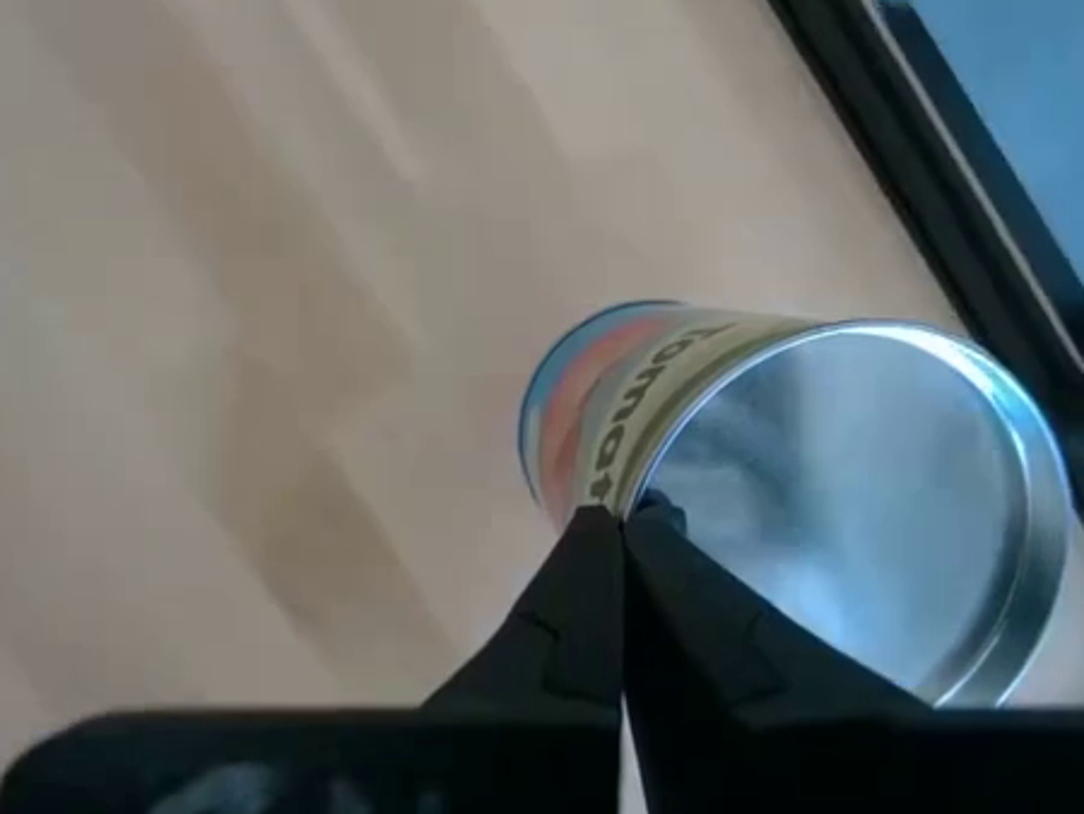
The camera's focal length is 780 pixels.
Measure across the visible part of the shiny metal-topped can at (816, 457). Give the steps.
Physical size ≈ 10.7 cm
Edges: (562, 337), (1062, 575)
Size in the image = √((1062 − 562)² + (575 − 337)²) = 554 px
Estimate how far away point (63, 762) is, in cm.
3.4
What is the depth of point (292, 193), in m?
0.29
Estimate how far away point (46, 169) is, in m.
0.29
